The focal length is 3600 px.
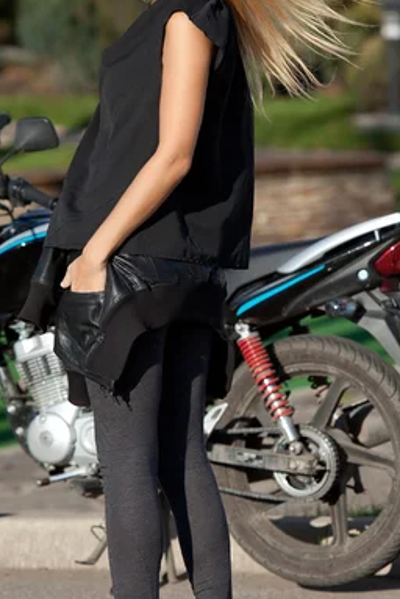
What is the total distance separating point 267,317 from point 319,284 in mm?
233

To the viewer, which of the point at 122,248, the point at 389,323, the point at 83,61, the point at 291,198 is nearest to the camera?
the point at 122,248

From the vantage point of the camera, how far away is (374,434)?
11279 mm

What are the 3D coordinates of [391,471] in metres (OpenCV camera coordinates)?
(0.58, 0.52, 10.92)

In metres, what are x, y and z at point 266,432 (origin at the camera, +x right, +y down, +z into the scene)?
(0.21, 0.42, 11.36)

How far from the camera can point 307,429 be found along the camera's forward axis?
36.4 feet

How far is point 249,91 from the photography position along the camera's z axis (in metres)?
8.52

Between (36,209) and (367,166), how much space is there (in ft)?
76.0

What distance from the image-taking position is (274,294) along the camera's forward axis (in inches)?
440

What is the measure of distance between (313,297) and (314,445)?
46 centimetres

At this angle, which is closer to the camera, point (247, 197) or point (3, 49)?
point (247, 197)

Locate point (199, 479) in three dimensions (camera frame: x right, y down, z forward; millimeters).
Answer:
(-2, 421, 8411)

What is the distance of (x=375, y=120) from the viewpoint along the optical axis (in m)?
56.5

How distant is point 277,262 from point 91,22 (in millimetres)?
48016

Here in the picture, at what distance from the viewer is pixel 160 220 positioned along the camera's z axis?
807 cm

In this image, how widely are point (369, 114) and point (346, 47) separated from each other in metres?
49.4

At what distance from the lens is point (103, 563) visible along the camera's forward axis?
12360 millimetres

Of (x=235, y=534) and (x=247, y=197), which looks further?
(x=235, y=534)

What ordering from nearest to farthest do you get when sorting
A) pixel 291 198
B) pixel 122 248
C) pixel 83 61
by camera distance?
1. pixel 122 248
2. pixel 291 198
3. pixel 83 61

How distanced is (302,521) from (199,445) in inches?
139

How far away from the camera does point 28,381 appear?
38.6 feet

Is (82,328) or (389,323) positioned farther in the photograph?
(389,323)

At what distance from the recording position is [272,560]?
37.1 feet
